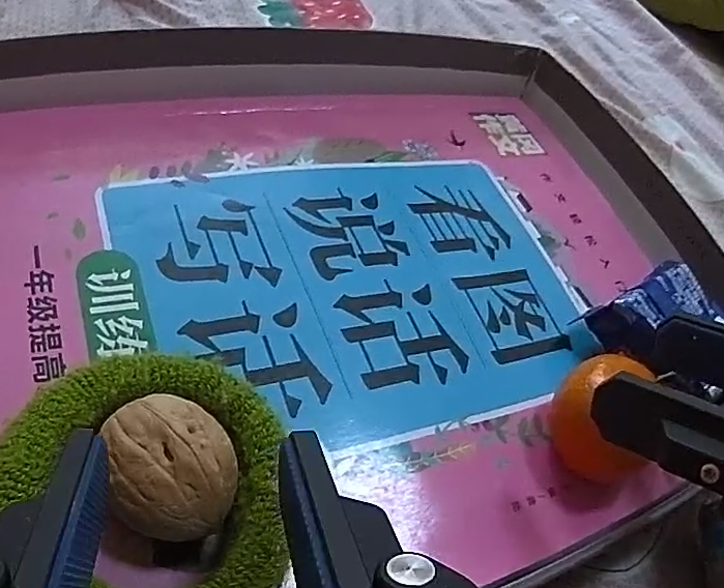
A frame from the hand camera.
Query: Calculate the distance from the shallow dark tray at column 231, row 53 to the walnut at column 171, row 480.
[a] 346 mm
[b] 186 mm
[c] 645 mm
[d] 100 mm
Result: [b]
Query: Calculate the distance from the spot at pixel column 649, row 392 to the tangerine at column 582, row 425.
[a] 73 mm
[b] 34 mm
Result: [b]
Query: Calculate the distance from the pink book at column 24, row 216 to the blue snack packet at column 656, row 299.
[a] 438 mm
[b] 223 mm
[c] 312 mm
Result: [b]
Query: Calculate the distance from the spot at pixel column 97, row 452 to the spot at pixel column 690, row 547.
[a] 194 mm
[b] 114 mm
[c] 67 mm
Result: [a]
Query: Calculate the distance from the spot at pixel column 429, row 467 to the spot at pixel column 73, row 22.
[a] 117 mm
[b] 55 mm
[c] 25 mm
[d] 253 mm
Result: [d]
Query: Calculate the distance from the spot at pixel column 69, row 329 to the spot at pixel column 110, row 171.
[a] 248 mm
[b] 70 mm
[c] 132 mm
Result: [b]
